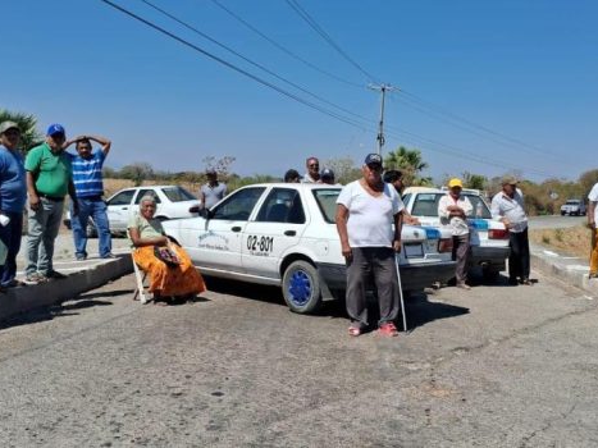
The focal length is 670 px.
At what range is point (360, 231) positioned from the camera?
6.57 m

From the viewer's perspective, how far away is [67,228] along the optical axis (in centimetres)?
2037

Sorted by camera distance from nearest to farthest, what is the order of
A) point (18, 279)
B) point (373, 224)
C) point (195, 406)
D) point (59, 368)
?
point (195, 406), point (59, 368), point (373, 224), point (18, 279)

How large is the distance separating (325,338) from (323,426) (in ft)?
7.65

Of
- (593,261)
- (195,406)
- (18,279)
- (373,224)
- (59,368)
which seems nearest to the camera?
(195,406)

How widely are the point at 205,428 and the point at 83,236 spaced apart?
6901 millimetres

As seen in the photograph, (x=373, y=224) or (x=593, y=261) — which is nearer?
(x=373, y=224)

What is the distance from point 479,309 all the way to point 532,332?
4.26 feet

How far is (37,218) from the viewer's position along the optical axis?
7941 millimetres

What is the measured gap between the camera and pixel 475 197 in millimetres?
11087

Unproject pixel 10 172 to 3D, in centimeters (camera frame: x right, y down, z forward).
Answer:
(-290, -53, 717)

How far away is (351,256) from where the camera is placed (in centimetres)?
663

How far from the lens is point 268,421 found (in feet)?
13.8

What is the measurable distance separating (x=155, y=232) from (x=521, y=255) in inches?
226

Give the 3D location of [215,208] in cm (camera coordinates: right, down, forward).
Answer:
(-104, -20, 865)

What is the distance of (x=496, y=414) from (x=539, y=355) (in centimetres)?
183

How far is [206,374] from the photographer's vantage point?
17.1ft

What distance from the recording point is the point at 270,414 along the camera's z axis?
4.35 m

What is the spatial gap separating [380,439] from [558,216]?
176ft

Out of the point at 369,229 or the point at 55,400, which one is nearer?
the point at 55,400

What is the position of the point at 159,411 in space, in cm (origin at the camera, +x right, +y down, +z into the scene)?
(-88, 120, 442)

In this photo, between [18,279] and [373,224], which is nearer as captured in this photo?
[373,224]

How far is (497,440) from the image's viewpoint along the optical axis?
393 cm
